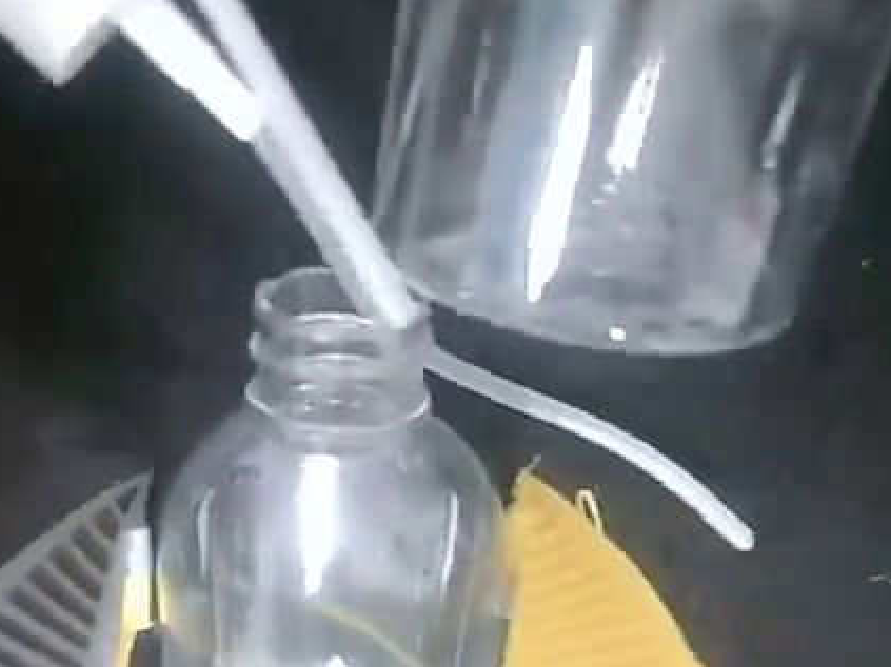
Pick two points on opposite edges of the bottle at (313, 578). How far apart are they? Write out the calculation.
Actual size ≈ 4.4 cm
Edges: (159, 578), (502, 578)
Apparent size = 502 − 159 = 343 px
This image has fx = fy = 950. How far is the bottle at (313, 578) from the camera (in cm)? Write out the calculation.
Depth = focal length × actual size ÷ apparent size = 950 × 4.4 ÷ 343 = 12.2 cm
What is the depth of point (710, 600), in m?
0.172
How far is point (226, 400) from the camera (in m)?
0.157
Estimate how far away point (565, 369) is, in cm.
15.7
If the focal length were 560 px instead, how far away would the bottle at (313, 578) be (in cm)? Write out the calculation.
Depth = focal length × actual size ÷ apparent size = 560 × 4.4 ÷ 343 = 7.2 cm
